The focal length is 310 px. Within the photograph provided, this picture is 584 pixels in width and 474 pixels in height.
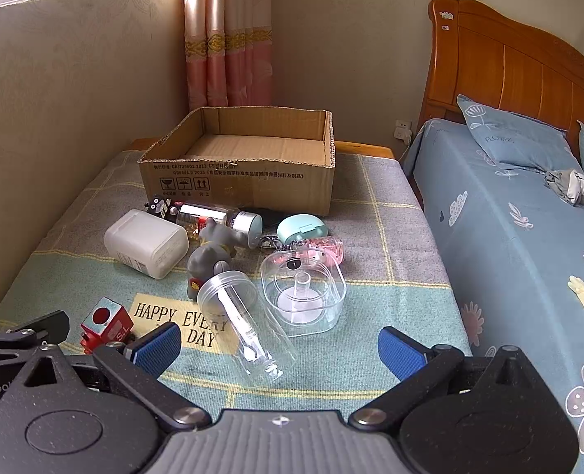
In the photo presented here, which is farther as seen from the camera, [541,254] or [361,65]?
[361,65]

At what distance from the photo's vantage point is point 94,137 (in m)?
0.471

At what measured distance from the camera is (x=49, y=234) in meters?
0.356

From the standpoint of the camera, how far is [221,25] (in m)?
0.654

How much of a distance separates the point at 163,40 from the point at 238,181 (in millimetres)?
587

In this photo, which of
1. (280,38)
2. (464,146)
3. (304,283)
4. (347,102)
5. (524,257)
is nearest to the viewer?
(304,283)

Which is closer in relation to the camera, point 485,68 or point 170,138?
point 170,138

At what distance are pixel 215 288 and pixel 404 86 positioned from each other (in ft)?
4.752

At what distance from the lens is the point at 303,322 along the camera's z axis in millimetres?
279

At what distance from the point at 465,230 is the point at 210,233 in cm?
78.4

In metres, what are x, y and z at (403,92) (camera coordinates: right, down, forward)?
(0.549, -0.717, 1.321)

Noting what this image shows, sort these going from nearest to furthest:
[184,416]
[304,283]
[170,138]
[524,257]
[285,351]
1. [184,416]
2. [285,351]
3. [304,283]
4. [170,138]
5. [524,257]

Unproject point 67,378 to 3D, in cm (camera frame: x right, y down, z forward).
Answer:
(-5.9, 3.6, 5.8)

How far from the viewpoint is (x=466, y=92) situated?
1.091 meters

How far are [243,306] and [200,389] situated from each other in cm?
8.1

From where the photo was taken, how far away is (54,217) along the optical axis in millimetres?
386

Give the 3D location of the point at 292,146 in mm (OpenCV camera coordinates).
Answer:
(1, -165, 543)

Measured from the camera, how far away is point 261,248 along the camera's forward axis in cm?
35.5

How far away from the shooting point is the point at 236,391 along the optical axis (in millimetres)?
222

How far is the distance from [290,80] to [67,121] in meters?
1.169

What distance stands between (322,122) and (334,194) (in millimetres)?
188

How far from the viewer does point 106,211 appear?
0.389 m
